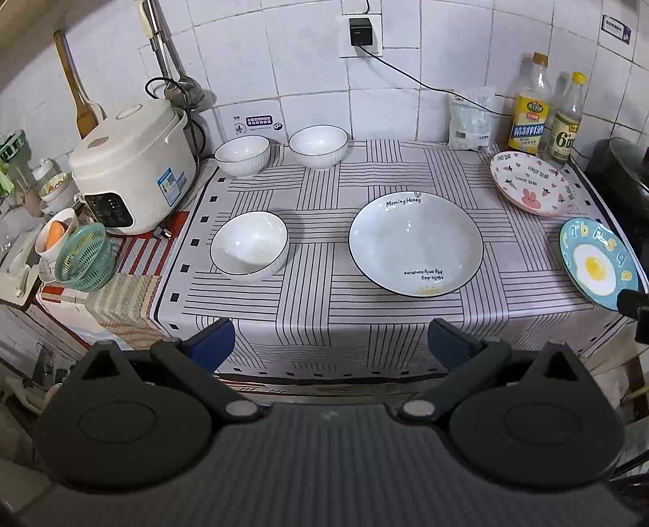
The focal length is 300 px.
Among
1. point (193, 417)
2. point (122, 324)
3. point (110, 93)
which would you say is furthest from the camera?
point (110, 93)

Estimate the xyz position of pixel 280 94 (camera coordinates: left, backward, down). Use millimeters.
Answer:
(102, -596, -351)

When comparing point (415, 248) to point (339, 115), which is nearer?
point (415, 248)

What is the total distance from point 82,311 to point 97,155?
1.024 feet

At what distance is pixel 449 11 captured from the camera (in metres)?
0.436

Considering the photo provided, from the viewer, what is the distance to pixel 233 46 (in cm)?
50.8

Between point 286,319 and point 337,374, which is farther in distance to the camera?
point 337,374

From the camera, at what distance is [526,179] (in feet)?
1.751

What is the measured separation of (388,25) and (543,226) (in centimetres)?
49.0

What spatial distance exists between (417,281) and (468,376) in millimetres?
351

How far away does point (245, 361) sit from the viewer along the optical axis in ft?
1.675

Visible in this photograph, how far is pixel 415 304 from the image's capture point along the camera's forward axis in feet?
1.307

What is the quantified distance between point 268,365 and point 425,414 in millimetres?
497

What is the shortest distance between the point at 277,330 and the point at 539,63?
721 millimetres

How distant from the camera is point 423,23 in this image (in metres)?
0.460

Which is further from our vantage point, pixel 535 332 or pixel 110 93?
pixel 110 93

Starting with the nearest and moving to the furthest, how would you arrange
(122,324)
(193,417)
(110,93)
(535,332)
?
(193,417)
(535,332)
(122,324)
(110,93)

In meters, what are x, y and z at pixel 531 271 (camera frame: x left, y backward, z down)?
(-0.324, -0.403, 0.028)

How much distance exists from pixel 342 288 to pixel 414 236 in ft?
0.470

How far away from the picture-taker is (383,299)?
409mm

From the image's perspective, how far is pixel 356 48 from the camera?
508 mm

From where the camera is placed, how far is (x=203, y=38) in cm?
48.7

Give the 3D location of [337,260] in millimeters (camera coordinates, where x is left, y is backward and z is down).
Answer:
(-16, -461, 8)
